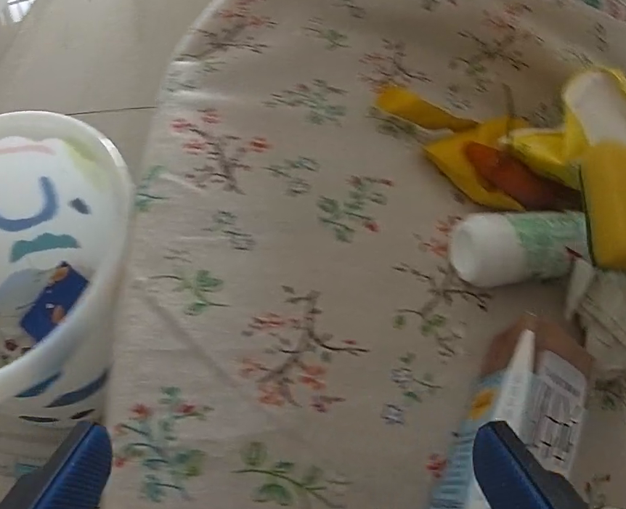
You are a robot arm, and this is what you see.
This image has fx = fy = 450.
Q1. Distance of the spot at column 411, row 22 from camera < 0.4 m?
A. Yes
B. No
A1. A. Yes

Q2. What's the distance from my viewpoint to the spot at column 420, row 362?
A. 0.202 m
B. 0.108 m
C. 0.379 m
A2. A. 0.202 m

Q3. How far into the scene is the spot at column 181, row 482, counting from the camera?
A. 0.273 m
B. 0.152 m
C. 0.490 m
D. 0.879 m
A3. B. 0.152 m

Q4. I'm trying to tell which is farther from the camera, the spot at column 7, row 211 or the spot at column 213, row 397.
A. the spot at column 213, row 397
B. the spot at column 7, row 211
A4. B. the spot at column 7, row 211

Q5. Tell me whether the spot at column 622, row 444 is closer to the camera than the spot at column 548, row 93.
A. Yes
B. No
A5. A. Yes

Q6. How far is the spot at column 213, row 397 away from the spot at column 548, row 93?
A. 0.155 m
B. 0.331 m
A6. B. 0.331 m

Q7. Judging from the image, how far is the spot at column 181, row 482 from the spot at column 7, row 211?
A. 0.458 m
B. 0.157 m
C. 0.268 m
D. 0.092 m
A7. C. 0.268 m

